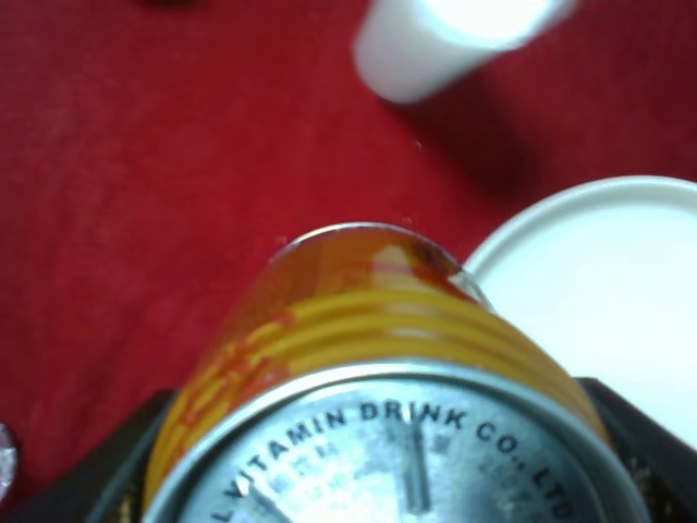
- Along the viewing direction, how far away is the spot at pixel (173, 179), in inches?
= 13.1
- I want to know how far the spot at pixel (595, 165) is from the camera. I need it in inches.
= 14.0
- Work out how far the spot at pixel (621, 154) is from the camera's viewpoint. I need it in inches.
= 14.0
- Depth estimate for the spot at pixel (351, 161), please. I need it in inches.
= 13.5
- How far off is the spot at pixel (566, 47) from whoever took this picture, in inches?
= 13.7
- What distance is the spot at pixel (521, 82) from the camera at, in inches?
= 13.7
